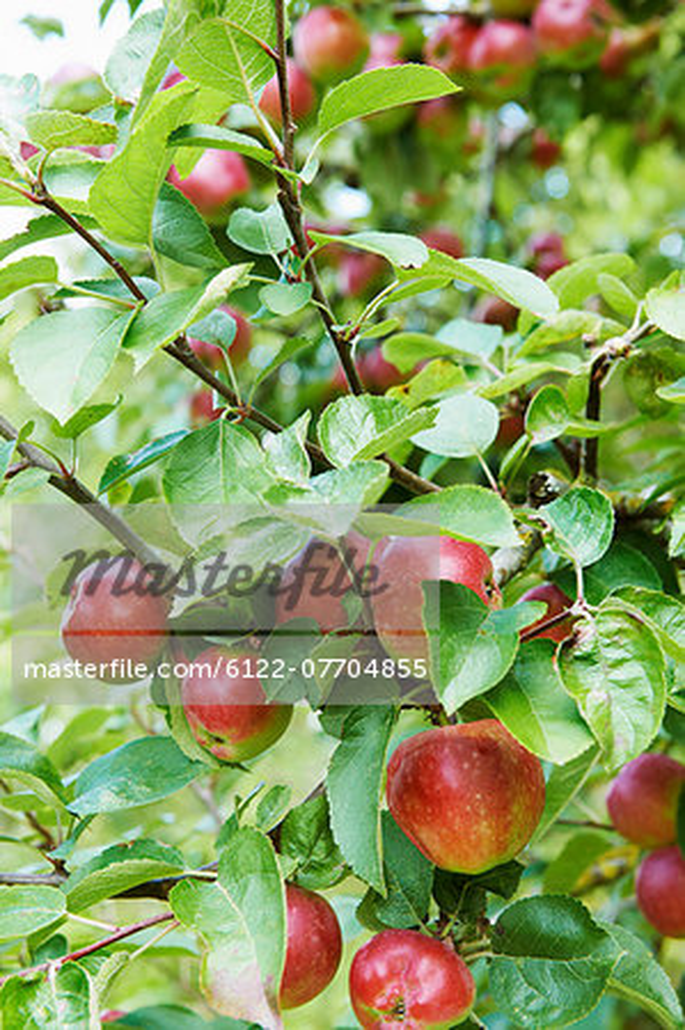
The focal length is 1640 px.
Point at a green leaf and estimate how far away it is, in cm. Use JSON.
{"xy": [360, 790], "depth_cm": 71.6}
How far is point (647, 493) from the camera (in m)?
0.930
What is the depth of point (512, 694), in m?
0.701
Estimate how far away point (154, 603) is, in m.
0.796
